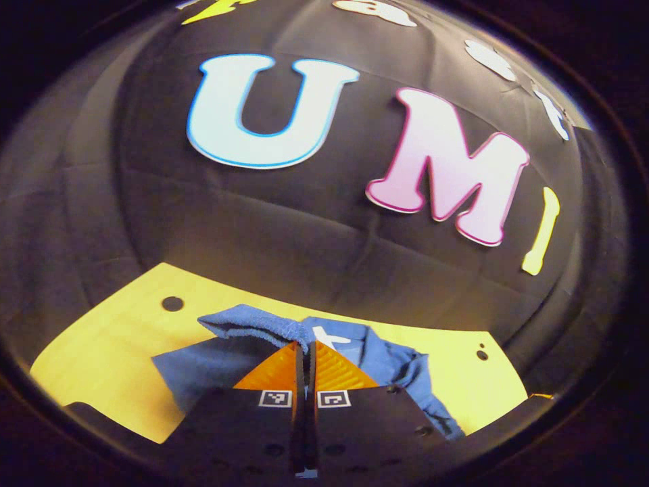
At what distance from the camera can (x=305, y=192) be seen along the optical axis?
0.38 m

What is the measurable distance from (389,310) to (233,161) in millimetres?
517

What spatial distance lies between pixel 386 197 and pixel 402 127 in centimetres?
15.4

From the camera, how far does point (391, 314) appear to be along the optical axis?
1.688ft

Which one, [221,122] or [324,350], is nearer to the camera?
[324,350]

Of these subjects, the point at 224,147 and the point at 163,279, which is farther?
the point at 163,279

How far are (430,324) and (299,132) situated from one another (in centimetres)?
63.3

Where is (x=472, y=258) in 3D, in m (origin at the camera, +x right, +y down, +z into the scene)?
(0.356, 0.037, 0.428)

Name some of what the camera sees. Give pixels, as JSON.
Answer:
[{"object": "blue ribbed-fabric shirt", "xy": [391, 361]}]

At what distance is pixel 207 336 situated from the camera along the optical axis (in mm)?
330

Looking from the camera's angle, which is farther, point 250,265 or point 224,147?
point 250,265

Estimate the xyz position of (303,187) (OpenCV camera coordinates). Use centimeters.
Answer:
(-3.7, -11.4, 37.3)

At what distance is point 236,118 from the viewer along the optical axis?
0.995ft

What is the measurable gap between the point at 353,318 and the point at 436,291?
22.7cm

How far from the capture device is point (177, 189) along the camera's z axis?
1.196 feet

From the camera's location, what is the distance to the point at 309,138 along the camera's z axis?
1.075 feet

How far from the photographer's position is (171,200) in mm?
375

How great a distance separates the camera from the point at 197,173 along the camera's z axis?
0.35 metres
